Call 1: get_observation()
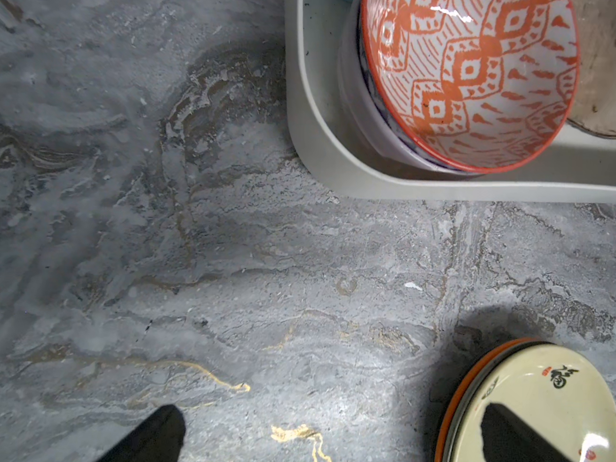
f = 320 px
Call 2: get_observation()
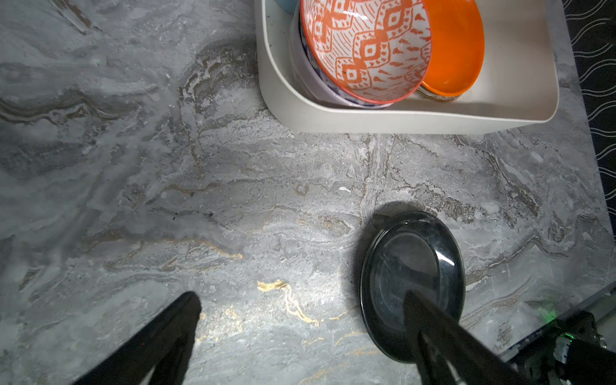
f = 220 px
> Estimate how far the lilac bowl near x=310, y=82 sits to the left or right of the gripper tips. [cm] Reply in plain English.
The side offset from the fingertips to the lilac bowl near x=310, y=82 works out to 0.8cm to the right.
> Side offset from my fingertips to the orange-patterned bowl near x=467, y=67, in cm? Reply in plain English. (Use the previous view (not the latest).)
Measured sideways from the fingers, the position of the orange-patterned bowl near x=467, y=67 is 8.4cm to the right.
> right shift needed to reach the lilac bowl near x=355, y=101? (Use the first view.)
yes
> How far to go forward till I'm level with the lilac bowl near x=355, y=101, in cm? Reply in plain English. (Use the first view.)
The lilac bowl near x=355, y=101 lies ahead of the gripper tips, along the gripper axis, by 10.4cm.
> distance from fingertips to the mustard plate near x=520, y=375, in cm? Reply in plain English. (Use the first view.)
The mustard plate near x=520, y=375 sits 18.3cm from the gripper's fingertips.
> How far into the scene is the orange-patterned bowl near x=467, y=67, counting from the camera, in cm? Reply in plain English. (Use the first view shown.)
In camera coordinates, the orange-patterned bowl near x=467, y=67 has a depth of 19.3cm.
